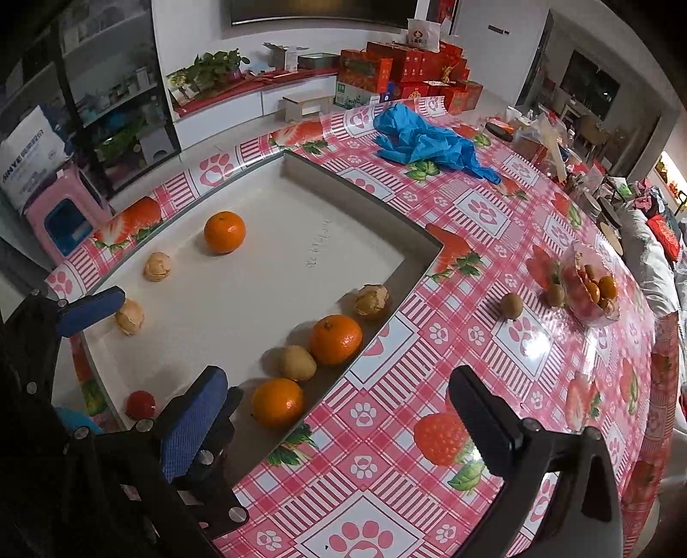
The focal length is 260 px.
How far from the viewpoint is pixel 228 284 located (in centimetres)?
21.8

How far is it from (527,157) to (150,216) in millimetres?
855

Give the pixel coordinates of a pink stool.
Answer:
(65, 215)

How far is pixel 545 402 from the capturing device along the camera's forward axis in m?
0.185

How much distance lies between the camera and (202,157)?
1164 mm

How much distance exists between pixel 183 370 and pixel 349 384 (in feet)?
0.432

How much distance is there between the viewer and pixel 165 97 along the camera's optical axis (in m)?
0.818

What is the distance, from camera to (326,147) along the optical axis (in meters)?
0.334

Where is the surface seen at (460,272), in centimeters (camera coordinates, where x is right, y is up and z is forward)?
(12.8, 2.2, 25.1)

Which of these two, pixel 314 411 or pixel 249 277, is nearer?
pixel 314 411

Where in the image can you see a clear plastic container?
[590,288]

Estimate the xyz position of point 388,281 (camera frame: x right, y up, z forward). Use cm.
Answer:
(4.6, 1.1, 23.3)

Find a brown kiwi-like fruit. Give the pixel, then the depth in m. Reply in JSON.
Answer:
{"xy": [297, 363], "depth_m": 0.169}

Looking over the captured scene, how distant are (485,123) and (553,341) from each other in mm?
717

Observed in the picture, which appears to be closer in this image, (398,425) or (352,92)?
(398,425)

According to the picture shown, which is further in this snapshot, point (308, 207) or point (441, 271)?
point (308, 207)

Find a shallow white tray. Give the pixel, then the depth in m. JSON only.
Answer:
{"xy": [356, 201], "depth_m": 0.257}

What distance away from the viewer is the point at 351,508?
0.469 feet

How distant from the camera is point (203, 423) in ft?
0.258

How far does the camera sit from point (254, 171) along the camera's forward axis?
0.260 meters

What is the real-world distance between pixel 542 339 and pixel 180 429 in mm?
315
